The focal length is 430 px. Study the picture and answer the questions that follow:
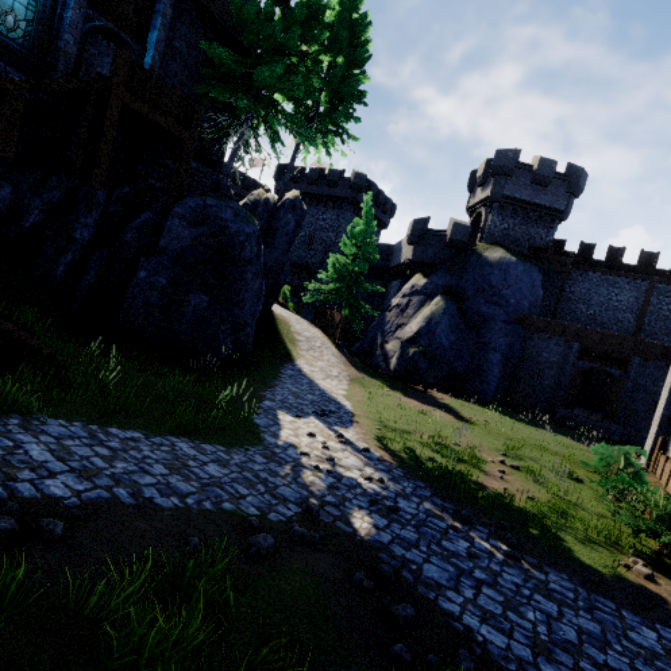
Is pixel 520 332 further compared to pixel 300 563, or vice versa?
pixel 520 332

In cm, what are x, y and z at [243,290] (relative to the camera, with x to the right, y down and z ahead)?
(-363, -175, 1675)

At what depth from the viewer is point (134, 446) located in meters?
7.15

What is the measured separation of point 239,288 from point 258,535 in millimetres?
12075

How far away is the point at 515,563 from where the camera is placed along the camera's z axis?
25.2 ft

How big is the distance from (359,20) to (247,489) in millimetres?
26057

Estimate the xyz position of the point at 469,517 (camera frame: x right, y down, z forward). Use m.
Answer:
(2.67, 3.67, 8.84)

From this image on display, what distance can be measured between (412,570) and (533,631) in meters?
1.69

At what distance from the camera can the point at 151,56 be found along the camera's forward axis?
15.8m

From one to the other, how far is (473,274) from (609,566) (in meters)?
23.5

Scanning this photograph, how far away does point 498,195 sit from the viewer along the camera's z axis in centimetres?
3177

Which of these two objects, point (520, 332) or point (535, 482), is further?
point (520, 332)

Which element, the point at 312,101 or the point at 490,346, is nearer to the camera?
the point at 312,101

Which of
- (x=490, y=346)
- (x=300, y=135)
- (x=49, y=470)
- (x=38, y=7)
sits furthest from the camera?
(x=490, y=346)

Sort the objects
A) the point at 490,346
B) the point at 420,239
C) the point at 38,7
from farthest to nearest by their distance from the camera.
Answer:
the point at 420,239 > the point at 490,346 > the point at 38,7

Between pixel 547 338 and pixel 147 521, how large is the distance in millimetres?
27225

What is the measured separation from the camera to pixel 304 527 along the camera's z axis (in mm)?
6846

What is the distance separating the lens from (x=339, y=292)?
3232 centimetres

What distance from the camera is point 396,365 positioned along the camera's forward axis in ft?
91.2

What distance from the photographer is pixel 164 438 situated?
818cm

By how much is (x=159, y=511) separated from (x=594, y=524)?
1028cm

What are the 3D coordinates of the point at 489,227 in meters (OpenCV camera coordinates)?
(11.35, -8.03, 32.49)

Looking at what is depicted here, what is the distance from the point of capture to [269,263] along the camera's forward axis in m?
22.2
